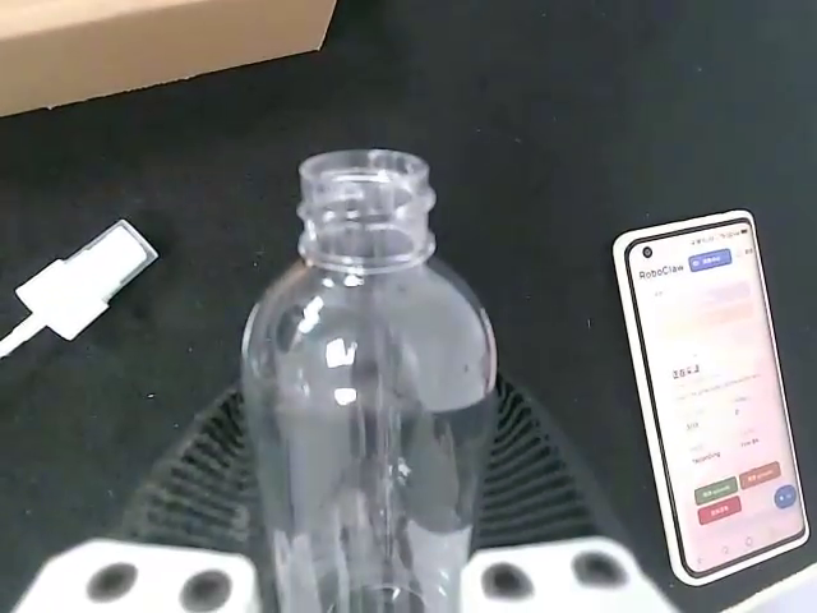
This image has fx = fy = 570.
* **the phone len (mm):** 166
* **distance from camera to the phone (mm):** 268
